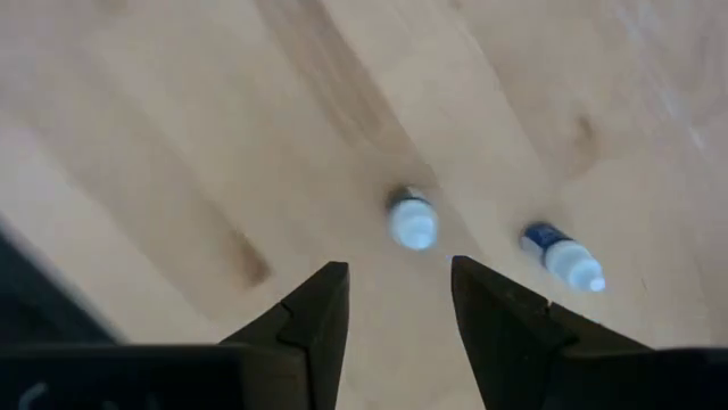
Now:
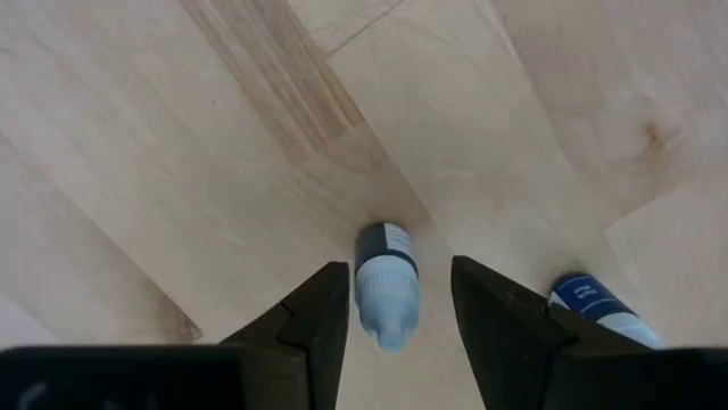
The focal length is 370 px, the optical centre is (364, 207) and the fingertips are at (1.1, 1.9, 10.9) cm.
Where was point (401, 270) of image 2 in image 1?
[421, 210]
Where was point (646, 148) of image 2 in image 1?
[583, 136]
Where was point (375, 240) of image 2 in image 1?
[402, 194]
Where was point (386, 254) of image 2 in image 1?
[411, 199]
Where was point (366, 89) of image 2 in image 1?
[398, 98]
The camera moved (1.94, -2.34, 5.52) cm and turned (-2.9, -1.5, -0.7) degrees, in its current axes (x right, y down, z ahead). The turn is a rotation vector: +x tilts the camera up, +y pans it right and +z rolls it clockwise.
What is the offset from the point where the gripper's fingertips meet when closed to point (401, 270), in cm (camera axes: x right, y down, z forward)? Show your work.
Same point in image 1: (421, 210)
Lens distortion: small
Corrected for the turn = (421, 210) rotated by (2.9, 1.5, 0.7) degrees = (431, 192)
Shift in y = 192 − 270 = -78 px
Pixels from centre = 192 − 207 = -15 px
Depth = (focal length × move down − pixels from centre × move ahead) ÷ shift = (370 × (-2.34) − (-15) × 5.52) ÷ (-78) = (-865.8 − (-82.8)) ÷ (-78) = -783 ÷ (-78) = 10.0 cm
Right of the camera = (x − centre x) × depth ÷ focal length = (401 − 364) × 10.0 ÷ 370 = 1.0 cm
Down from the camera = (y − centre y) × depth ÷ focal length = (270 − 207) × 10.0 ÷ 370 = 1.7 cm
From the fingertips = (right, down, depth) − fingertips = (1.0, 1.7, 10.0) − (1.1, 1.9, 10.9) = (-0.1, -0.2, -0.9) cm
Between the fingers? yes
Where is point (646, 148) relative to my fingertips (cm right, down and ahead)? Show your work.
Same point in image 1: (583, 136)
Lens distortion: small
Corrected for the turn = (583, 136) rotated by (2.9, 1.5, 0.7) degrees = (600, 118)
Shift in x = 600 − 646 = -46 px
Pixels from centre = 600 − 364 = 236 px
Depth = (focal length × move right − pixels from centre × move ahead) ÷ shift = (370 × 1.94 − 236 × 5.52) ÷ (-46) = (717.8 − 1302.72) ÷ (-46) = -584.92 ÷ (-46) = 12.7 cm
Right of the camera = (x − centre x) × depth ÷ focal length = (646 − 364) × 12.7 ÷ 370 = 9.7 cm
Down from the camera = (y − centre y) × depth ÷ focal length = (148 − 207) × 12.7 ÷ 370 = -2.0 cm
From the fingertips = (right, down, depth) − fingertips = (9.7, -2.0, 12.7) − (1.1, 1.9, 10.9) = (8.6, -3.9, 1.8) cm
Between the fingers? no
